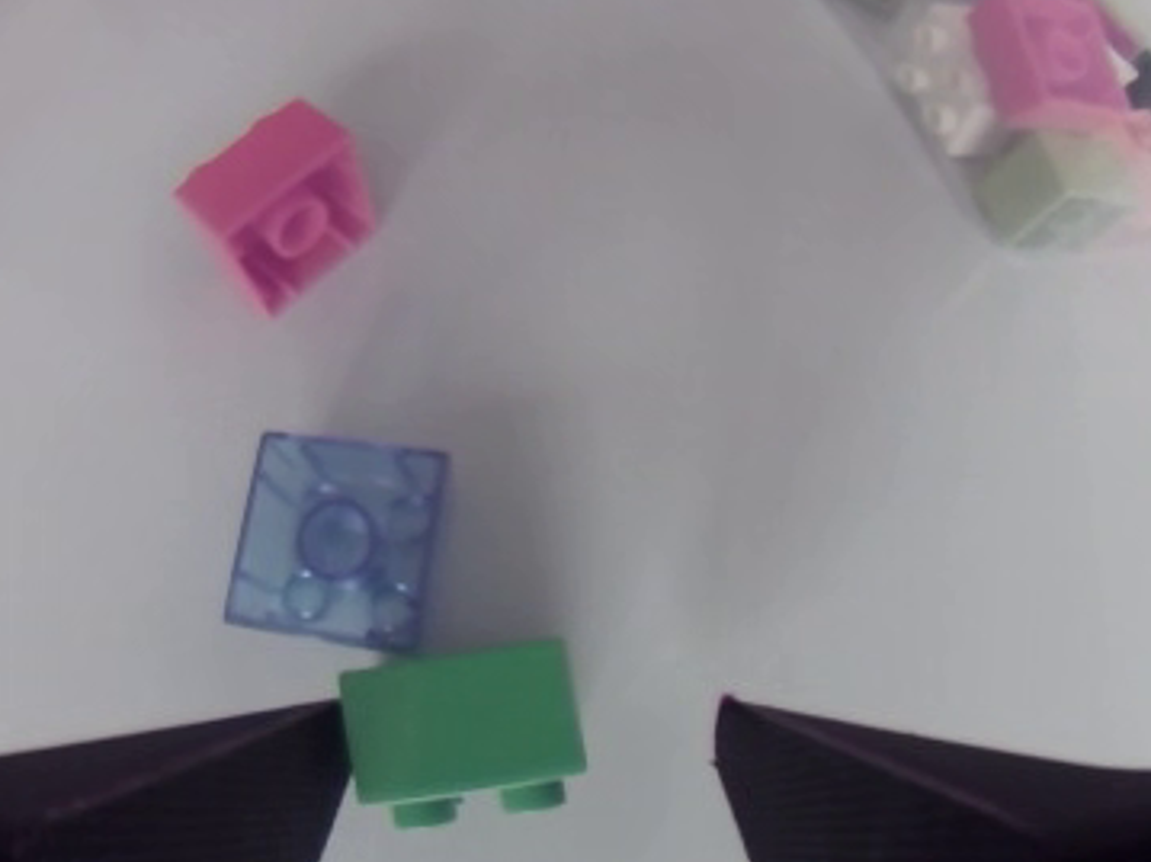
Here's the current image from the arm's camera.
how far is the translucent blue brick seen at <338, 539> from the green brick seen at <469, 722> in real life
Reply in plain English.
The distance from the green brick seen at <469, 722> to the translucent blue brick seen at <338, 539> is 0.036 m.
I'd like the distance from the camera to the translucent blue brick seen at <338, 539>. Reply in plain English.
From the viewpoint of this photo, the translucent blue brick seen at <338, 539> is 0.110 m away.
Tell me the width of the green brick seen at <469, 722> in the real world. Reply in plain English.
The span of the green brick seen at <469, 722> from edge to edge is 0.019 m.
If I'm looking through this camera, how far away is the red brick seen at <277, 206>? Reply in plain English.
The distance from the camera to the red brick seen at <277, 206> is 0.120 m.
